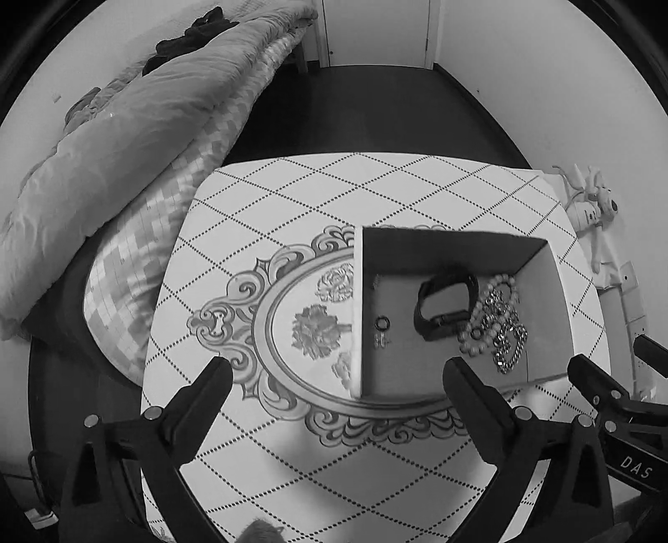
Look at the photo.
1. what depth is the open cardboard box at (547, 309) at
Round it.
7 inches from the camera.
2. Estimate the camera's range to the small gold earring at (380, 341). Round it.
Depth: 9 inches.
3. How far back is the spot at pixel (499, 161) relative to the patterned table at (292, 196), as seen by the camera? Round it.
Roughly 26 inches farther from the camera.
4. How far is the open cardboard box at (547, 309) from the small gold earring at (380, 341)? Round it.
About 6 inches, straight-line.
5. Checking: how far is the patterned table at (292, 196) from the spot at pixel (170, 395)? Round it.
10 inches
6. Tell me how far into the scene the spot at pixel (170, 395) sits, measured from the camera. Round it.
Looks like 8 inches.
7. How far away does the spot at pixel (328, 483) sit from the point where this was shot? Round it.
Maybe 7 inches.
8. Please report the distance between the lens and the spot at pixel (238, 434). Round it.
About 7 inches from the camera.
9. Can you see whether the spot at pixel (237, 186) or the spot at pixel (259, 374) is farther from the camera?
The spot at pixel (237, 186) is the more distant one.
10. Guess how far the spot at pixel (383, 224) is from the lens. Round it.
I'd estimate 11 inches.
